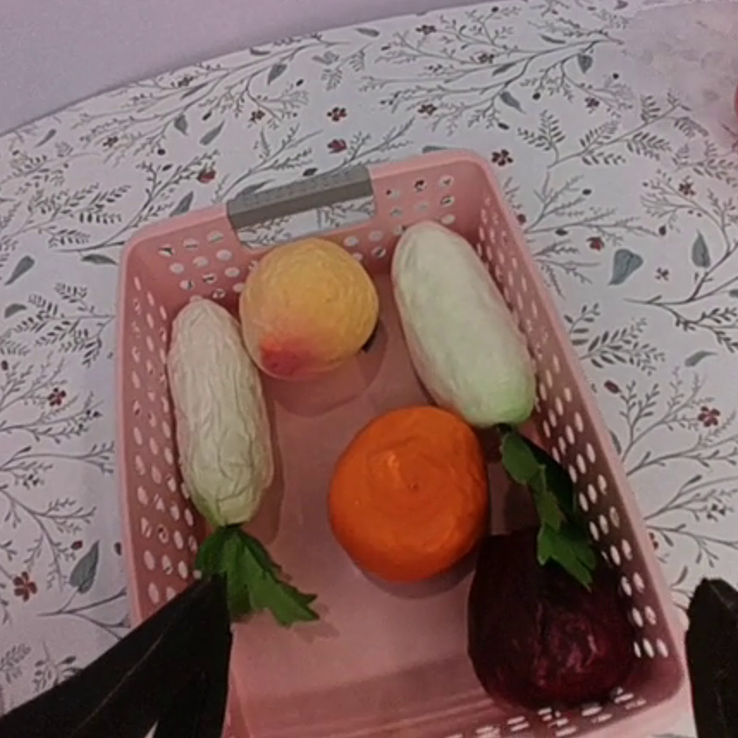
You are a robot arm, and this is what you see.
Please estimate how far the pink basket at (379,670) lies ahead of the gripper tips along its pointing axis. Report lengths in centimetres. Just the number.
9.1
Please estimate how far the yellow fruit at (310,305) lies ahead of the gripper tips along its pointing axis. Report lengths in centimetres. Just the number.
19.3
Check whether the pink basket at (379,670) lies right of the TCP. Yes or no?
no
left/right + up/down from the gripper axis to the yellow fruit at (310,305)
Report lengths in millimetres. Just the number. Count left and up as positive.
72, -27
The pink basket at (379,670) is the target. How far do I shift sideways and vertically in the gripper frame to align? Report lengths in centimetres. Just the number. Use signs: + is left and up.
3.9, -17.7
